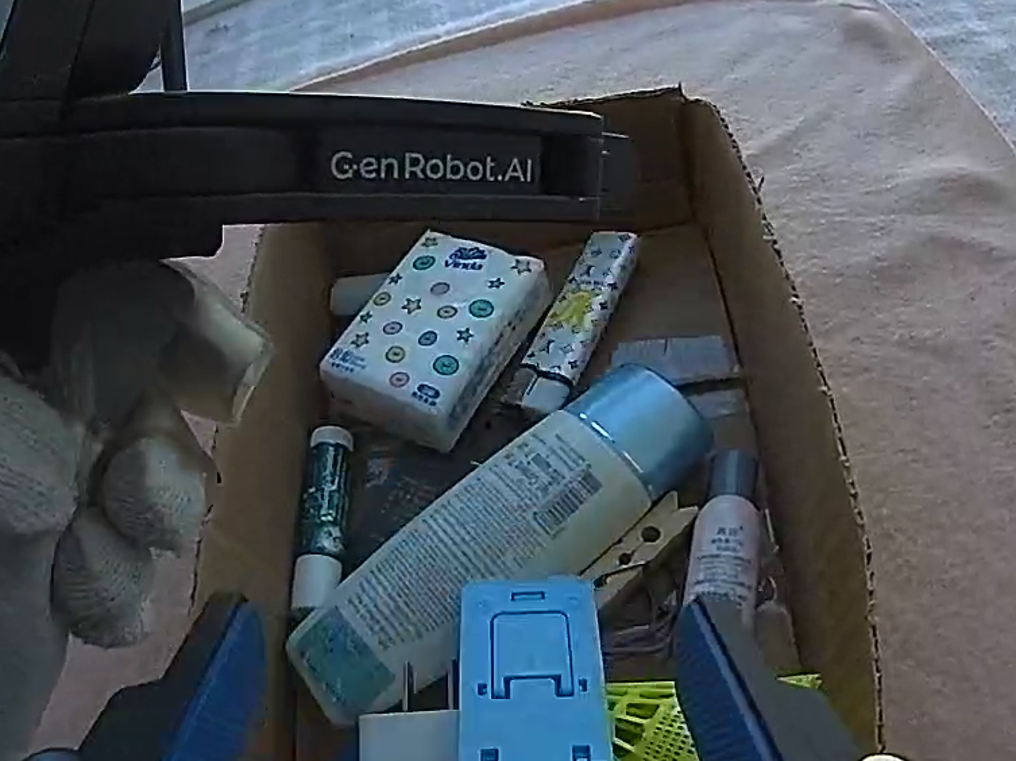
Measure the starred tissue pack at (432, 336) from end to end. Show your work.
Physical size ≈ 7.7 cm
Opposite edges: (374, 422), (493, 247)
Apparent size = √((493 - 374)² + (422 - 247)²) = 212 px
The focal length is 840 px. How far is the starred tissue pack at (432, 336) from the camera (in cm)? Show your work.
Depth = focal length × physical size / apparent size = 840 × 7.7 / 212 = 30.5 cm
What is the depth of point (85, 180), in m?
0.102
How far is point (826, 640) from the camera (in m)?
0.197
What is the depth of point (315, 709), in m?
0.248
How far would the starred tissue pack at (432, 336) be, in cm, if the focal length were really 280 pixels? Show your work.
Depth = focal length × physical size / apparent size = 280 × 7.7 / 212 = 10.2 cm
